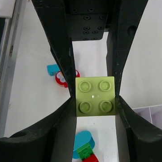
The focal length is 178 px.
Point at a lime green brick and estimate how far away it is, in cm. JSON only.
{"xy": [95, 96], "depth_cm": 14.3}
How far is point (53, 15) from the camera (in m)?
0.13
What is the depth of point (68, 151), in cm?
10.7
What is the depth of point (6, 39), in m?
0.52
